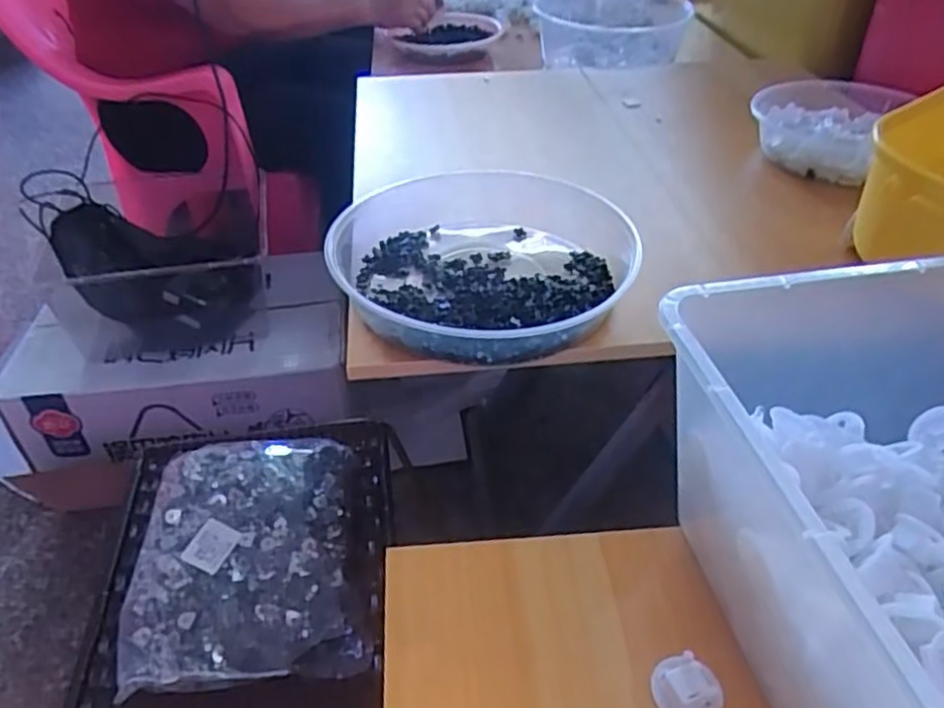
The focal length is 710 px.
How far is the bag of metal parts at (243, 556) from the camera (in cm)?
56.4
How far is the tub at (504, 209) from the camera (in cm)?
54.1
